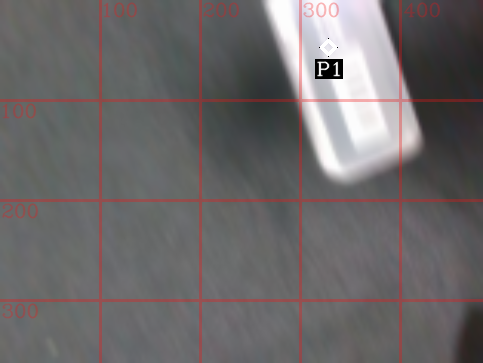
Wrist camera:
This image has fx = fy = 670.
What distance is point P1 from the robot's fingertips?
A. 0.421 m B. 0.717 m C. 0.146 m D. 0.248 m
C
